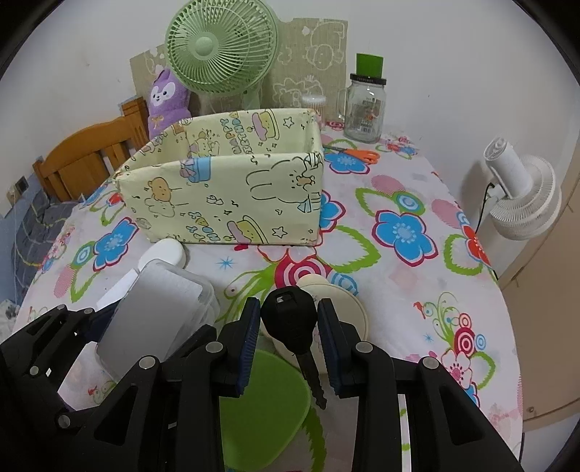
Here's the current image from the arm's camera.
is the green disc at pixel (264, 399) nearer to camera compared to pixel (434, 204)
Yes
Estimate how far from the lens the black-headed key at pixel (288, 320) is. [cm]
11.7 cm
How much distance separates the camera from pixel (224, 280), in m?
0.197 m
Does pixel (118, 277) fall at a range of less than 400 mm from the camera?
Yes
